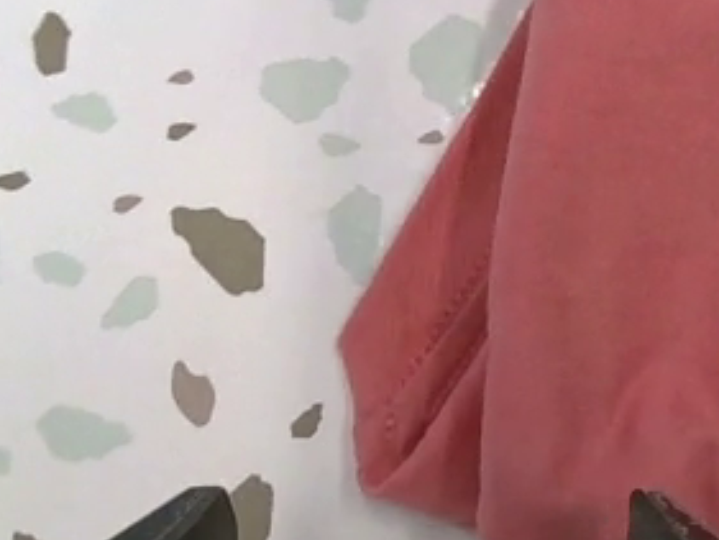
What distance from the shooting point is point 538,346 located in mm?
188

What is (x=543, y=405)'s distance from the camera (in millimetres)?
187

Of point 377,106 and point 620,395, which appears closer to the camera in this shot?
point 620,395

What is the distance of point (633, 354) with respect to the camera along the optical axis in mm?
188

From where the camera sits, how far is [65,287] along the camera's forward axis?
225 mm

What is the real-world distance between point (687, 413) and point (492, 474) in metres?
0.039

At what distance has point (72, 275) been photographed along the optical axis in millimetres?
225

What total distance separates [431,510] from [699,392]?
0.197 ft

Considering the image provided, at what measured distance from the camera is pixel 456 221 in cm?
20.6

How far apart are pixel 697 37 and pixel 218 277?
0.362 ft

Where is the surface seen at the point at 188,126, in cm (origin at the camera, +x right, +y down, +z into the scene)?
(-3.7, -3.1, 22.6)

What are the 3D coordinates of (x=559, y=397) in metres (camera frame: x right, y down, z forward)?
(0.038, 0.024, 0.187)

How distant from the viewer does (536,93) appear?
193mm

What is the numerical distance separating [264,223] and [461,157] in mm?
45

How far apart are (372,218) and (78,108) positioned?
0.228 ft

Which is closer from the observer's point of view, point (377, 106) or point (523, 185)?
point (523, 185)

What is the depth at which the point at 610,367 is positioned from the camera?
0.188 meters

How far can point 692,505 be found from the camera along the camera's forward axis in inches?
7.13

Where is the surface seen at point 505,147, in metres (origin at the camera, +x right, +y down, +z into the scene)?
(0.030, -0.025, 0.206)

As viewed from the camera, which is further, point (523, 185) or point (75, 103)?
point (75, 103)

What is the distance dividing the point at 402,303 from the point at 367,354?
0.013 meters
